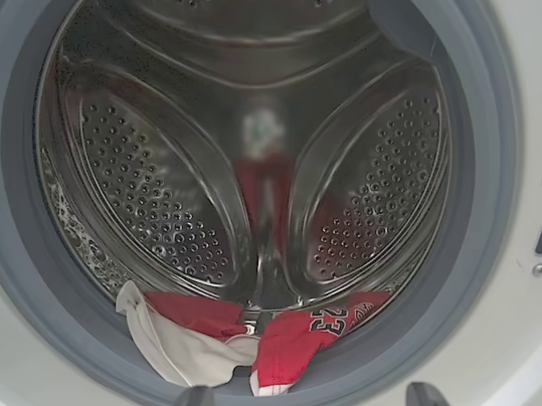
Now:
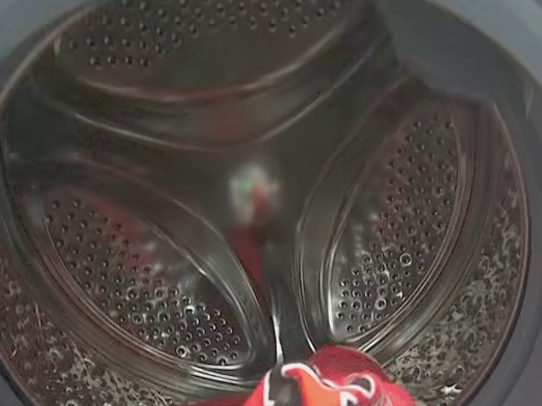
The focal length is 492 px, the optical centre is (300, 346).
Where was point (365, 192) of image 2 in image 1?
[355, 152]
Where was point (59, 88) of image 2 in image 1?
[117, 8]
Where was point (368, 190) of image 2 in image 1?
[358, 151]
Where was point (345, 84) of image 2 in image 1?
[353, 56]
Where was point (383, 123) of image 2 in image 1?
[380, 96]
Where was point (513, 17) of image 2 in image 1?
out of view
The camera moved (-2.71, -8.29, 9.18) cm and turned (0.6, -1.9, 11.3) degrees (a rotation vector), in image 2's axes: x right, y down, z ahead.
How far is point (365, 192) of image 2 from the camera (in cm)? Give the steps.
Match in image 1: (355, 152)
Lens distortion: small
Corrected for the turn = (355, 152) rotated by (-0.6, 1.9, -11.3) degrees = (333, 149)
Shift in y = 149 - 192 = -43 px
Pixels from centre = 149 - 346 = -197 px
Depth = (focal length × move down - pixels from centre × move ahead) / shift = (492 × (-8.29) - (-197) × 9.18) / (-43) = (-4078.68 - (-1808.46)) / (-43) = -2270.22 / (-43) = 52.8 cm
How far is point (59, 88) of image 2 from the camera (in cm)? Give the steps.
Match in image 1: (117, 8)
Lens distortion: too large to triangulate
Depth ≈ 42.3 cm
